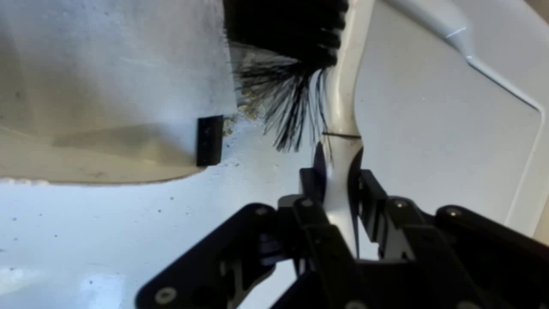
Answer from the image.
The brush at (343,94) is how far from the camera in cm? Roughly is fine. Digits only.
15
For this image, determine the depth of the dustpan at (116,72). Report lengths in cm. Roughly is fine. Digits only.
16
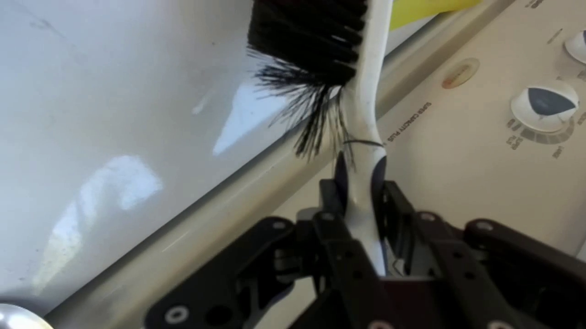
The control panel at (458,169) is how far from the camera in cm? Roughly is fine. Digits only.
23
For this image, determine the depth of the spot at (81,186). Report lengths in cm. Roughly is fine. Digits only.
17
